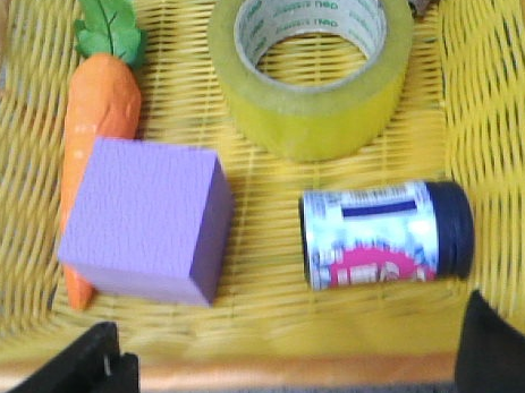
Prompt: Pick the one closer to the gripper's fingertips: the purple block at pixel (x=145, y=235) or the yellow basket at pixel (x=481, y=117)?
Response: purple block

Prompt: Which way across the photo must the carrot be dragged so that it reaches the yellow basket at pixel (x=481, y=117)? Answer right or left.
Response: right

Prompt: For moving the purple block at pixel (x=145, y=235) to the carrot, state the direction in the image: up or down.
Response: up

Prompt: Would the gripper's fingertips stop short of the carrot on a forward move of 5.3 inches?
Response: Yes

